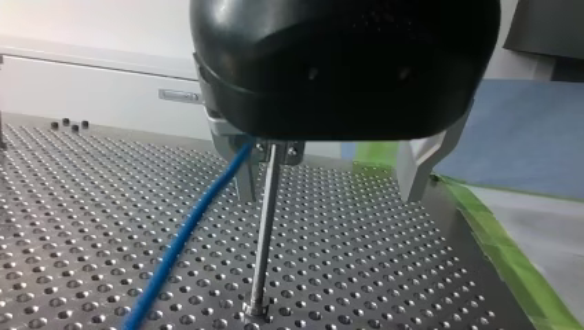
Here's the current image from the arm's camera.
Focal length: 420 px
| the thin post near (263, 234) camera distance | 25.6 centimeters |
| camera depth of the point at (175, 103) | 108.8 centimeters |
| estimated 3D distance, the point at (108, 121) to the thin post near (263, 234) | 99.3 centimeters |
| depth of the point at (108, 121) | 110.7 centimeters |
